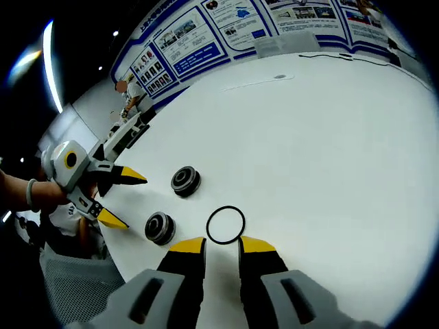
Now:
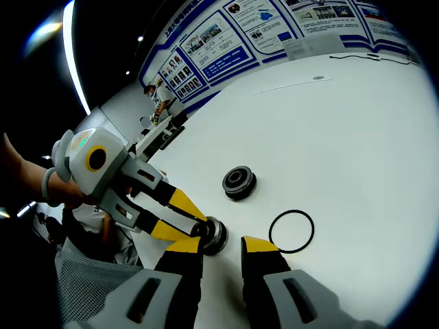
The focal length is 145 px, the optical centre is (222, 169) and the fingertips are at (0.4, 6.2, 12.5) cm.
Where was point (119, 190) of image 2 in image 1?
[83, 186]
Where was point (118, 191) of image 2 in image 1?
[82, 188]
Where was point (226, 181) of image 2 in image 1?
[173, 180]
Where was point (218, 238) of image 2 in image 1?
[165, 230]
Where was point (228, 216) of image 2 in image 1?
[175, 211]
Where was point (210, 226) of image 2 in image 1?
[159, 219]
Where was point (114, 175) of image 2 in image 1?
[82, 174]
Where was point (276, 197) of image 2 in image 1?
[215, 194]
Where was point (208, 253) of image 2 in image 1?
[160, 243]
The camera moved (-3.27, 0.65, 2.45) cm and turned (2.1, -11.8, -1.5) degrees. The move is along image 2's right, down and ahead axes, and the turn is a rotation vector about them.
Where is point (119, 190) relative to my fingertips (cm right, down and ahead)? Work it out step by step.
In image 1: (83, 186)
Lens distortion: too large to triangulate
Depth ≈ 14.9 cm
Right of the camera ≈ -13.1 cm
Down from the camera ≈ 2.6 cm
Offset = (right, down, depth) - fingertips = (-13.1, 2.6, 14.9) - (0.4, 6.2, 12.5) = (-13.5, -3.6, 2.4) cm
Would closing now pinch that exact spot? no
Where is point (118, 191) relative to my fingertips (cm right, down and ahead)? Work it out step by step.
In image 1: (82, 188)
Lens distortion: too large to triangulate
Depth ≈ 14.5 cm
Right of the camera ≈ -12.9 cm
Down from the camera ≈ 2.7 cm
Offset = (right, down, depth) - fingertips = (-12.9, 2.7, 14.5) - (0.4, 6.2, 12.5) = (-13.3, -3.5, 2.0) cm
Would closing now pinch that exact spot? no
